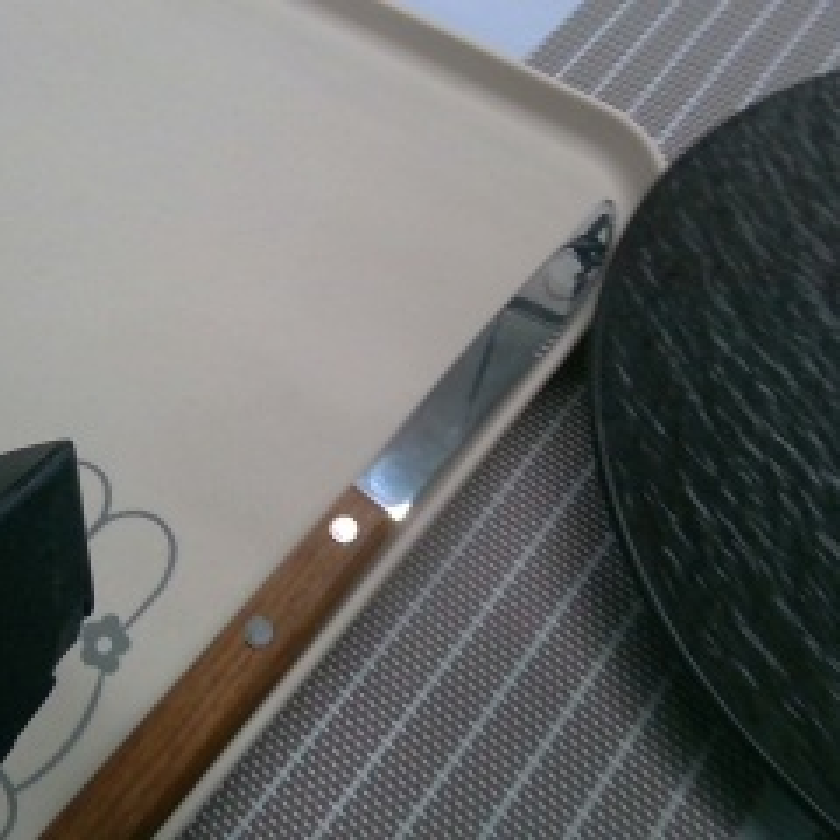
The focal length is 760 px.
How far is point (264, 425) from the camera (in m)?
0.184
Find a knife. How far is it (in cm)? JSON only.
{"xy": [152, 771], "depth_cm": 14.0}
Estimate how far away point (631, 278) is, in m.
0.172
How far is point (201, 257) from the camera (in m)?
0.206
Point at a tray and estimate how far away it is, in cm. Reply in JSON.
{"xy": [148, 229], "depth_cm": 21.1}
